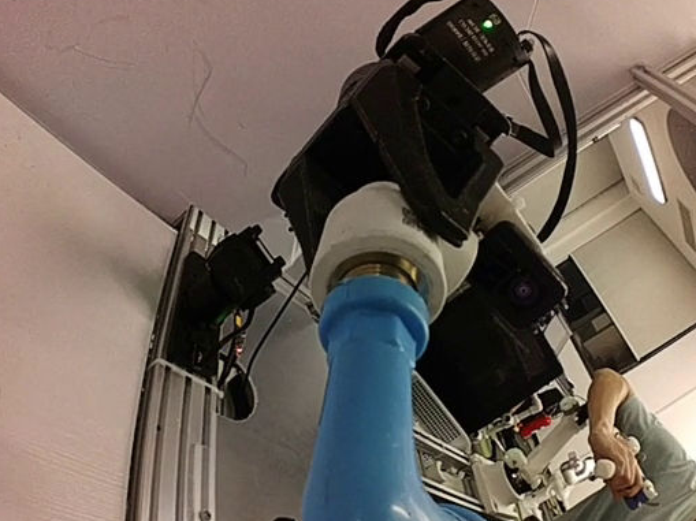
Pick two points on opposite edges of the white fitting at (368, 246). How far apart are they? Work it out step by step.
Actual span ≈ 3.2 cm
Edge pixels: (320, 243), (441, 253)
Span in pixels = √((441 - 320)² + (253 - 243)²) = 121 px
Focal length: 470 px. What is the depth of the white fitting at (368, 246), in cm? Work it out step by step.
Distance from the camera = focal length · actual span / span in pixels = 470 · 3.2 / 121 = 12.4 cm
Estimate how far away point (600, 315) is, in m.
5.06
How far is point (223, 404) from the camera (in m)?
0.54
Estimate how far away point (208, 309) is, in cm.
55.6
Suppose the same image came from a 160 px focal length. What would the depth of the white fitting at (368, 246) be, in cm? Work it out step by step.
Distance from the camera = focal length · actual span / span in pixels = 160 · 3.2 / 121 = 4.2 cm
